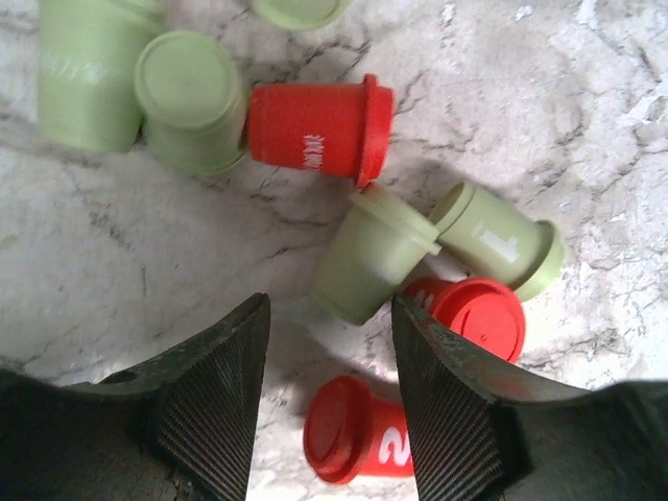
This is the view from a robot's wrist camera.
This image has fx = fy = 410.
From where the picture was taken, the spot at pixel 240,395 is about 10.2 cm away.
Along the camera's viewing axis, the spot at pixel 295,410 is 16.0 cm out.
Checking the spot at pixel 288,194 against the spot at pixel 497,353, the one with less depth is the spot at pixel 497,353.
